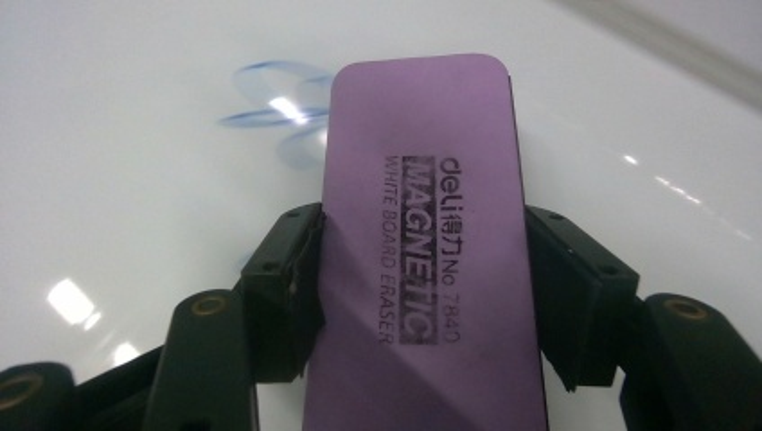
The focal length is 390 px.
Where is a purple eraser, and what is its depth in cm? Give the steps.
Position in the image: (425, 363)
Endpoints: (324, 242), (525, 242)
Size in pixels = 525 - 324 = 201 px
Actual size ≈ 4.3 cm
Distance = focal length · actual size / size in pixels = 390 · 4.3 / 201 = 8.3 cm
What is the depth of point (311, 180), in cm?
13.4
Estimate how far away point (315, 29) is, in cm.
15.7
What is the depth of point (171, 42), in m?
0.153
